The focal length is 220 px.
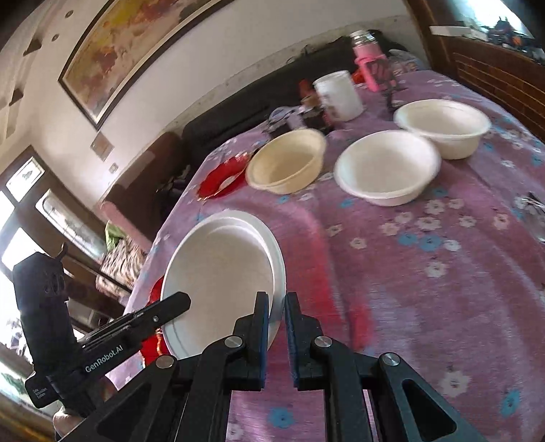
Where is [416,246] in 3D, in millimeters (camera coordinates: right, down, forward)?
(147, 23, 192)

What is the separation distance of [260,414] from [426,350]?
159 millimetres

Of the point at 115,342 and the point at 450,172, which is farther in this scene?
the point at 450,172

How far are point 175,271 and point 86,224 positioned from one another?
11.604 ft

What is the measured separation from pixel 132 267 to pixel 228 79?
1.775 meters

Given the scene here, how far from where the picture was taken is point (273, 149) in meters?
0.413

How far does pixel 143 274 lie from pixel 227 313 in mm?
388

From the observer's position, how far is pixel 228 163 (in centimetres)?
56.9

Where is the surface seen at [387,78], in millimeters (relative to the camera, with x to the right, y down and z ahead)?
(227, -293, 333)

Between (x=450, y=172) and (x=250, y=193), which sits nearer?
(x=450, y=172)

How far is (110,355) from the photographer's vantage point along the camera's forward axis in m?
0.092

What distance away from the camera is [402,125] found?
0.248 meters

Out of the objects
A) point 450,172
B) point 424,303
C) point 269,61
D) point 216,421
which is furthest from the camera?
point 269,61

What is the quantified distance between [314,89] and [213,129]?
83.7cm

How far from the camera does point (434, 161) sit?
0.625 ft

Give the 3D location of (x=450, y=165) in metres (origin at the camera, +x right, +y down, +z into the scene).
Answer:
(0.238, -0.081, 0.222)

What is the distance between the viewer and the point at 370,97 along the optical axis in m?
0.483

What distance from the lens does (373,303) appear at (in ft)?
0.589

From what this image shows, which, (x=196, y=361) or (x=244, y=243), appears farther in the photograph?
(x=244, y=243)

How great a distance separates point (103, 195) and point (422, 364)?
3.455m

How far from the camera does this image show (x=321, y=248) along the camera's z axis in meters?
0.256

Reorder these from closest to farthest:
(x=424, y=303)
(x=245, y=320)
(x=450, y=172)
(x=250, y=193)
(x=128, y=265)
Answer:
(x=245, y=320), (x=424, y=303), (x=450, y=172), (x=250, y=193), (x=128, y=265)

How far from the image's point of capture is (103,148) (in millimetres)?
1945
